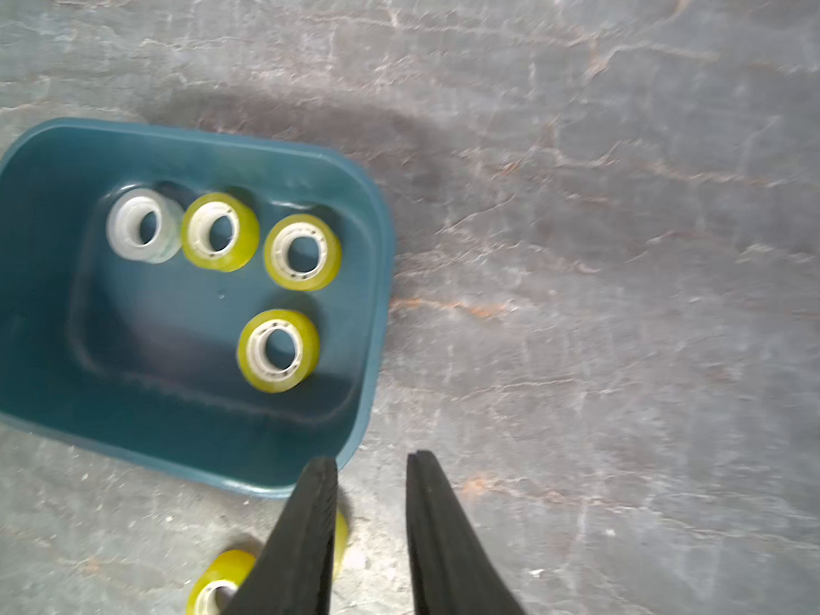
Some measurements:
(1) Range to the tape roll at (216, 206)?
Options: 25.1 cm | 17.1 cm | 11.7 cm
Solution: 25.1 cm
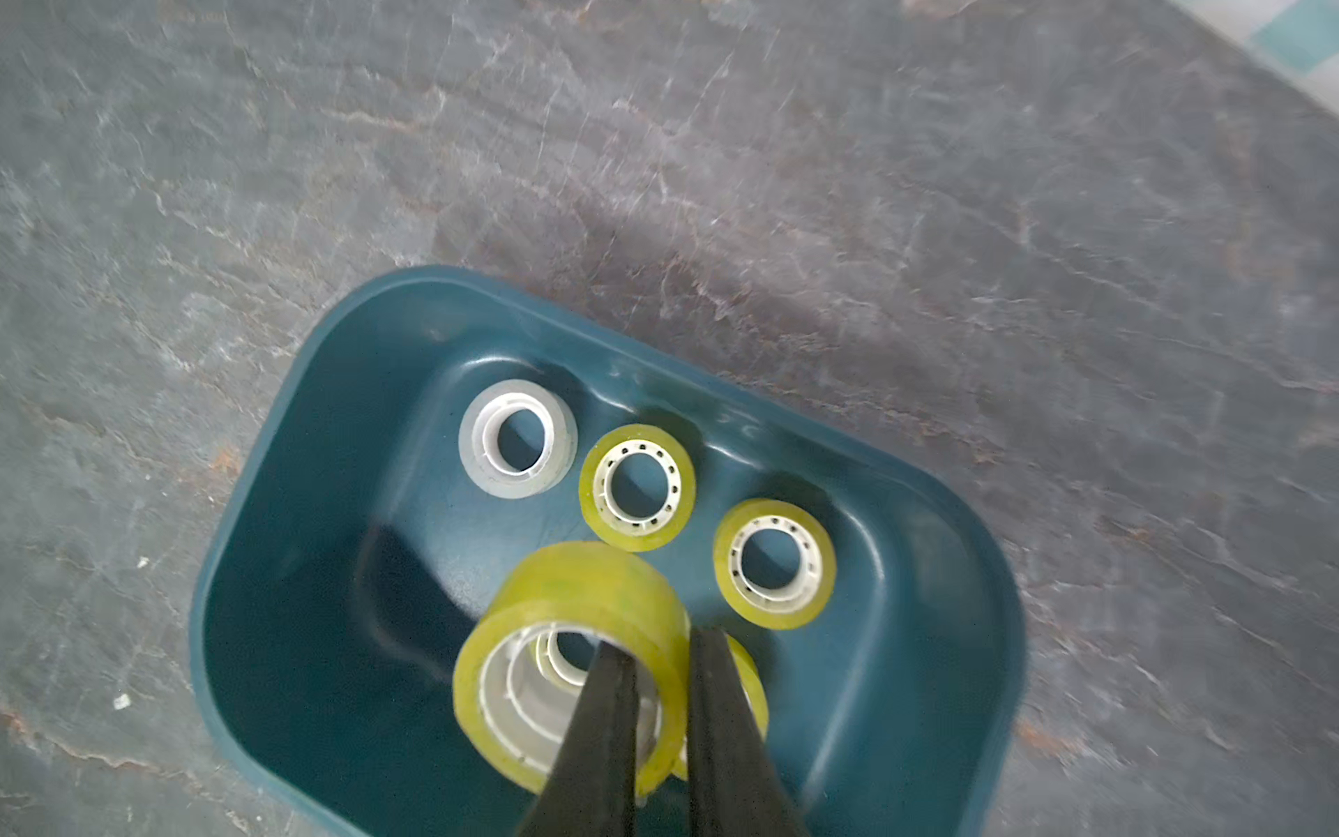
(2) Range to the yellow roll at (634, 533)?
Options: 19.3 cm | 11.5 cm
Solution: 19.3 cm
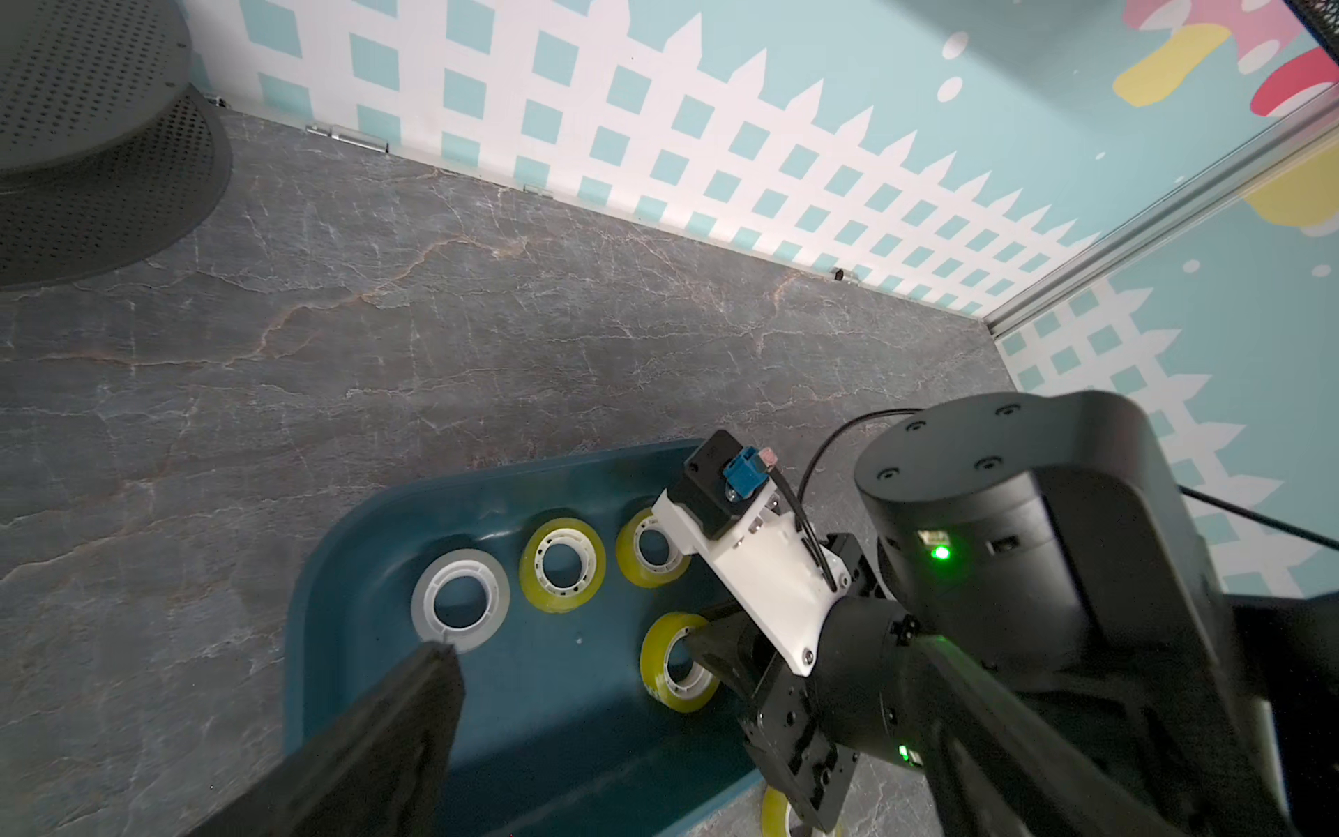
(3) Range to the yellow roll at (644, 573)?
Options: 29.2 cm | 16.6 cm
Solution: 29.2 cm
